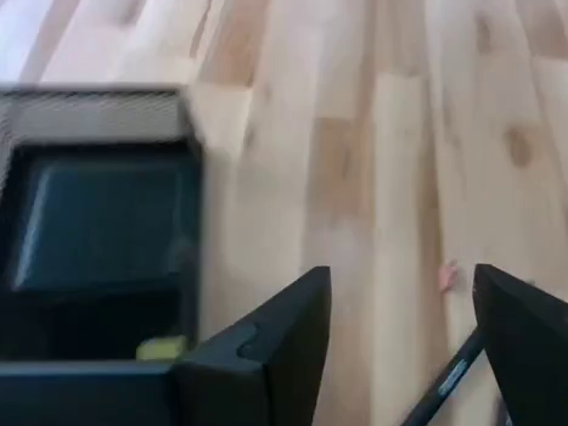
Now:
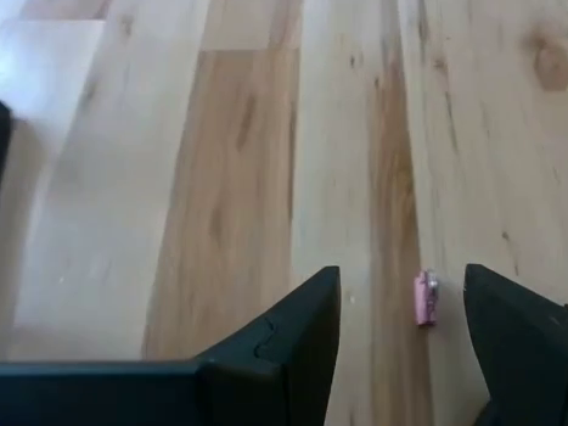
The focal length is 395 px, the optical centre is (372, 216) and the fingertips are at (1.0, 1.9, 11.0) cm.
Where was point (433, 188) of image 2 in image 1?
[451, 217]
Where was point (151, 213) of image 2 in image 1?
[294, 213]
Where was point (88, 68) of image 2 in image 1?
[246, 120]
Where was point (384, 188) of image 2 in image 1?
[425, 214]
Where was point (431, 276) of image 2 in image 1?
[454, 263]
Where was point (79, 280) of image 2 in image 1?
[257, 247]
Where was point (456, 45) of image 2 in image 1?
[466, 131]
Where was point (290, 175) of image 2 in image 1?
[372, 200]
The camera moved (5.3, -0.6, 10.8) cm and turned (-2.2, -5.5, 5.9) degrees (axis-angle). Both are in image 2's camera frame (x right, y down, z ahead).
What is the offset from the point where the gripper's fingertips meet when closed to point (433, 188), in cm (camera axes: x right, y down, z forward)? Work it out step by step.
Same point in image 1: (451, 217)
Lens distortion: small
With the camera's turn undone = (451, 217) rotated by (2.2, 5.5, -5.9) degrees = (490, 191)
Shift in x = 490 − 433 = 57 px
Pixels from centre = 490 − 372 = 118 px
Depth = (focal length × move right − pixels from centre × move ahead) ÷ shift = (395 × 5.3 − 118 × 10.8) ÷ 57 = (2093.5 − 1274.4) ÷ 57 = 819.1 ÷ 57 = 14.4 cm
Right of the camera = (x − centre x) × depth ÷ focal length = (433 − 372) × 14.4 ÷ 395 = 2.2 cm
Down from the camera = (y − centre y) × depth ÷ focal length = (188 − 216) × 14.4 ÷ 395 = -1.0 cm
Offset = (right, down, depth) − fingertips = (2.2, -1.0, 14.4) − (1.0, 1.9, 11.0) = (1.2, -2.9, 3.4) cm
Is that point where the fingertips would close? no
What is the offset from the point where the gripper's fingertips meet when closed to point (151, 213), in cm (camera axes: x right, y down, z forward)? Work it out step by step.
Same point in image 1: (294, 213)
Lens distortion: small
With the camera's turn undone = (294, 213) rotated by (2.2, 5.5, -5.9) degrees = (332, 204)
Shift in x = 332 − 151 = 181 px
Pixels from centre = 332 − 372 = -40 px
Depth = (focal length × move right − pixels from centre × move ahead) ÷ shift = (395 × 5.3 − (-40) × 10.8) ÷ 181 = (2093.5 − (-432)) ÷ 181 = 2525.5 ÷ 181 = 14.0 cm
Right of the camera = (x − centre x) × depth ÷ focal length = (151 − 372) × 14.0 ÷ 395 = -7.8 cm
Down from the camera = (y − centre y) × depth ÷ focal length = (213 − 216) × 14.0 ÷ 395 = -0.1 cm
Offset = (right, down, depth) − fingertips = (-7.8, -0.1, 14.0) − (1.0, 1.9, 11.0) = (-8.8, -2.0, 3.0) cm
Is that point where the fingertips would close? no
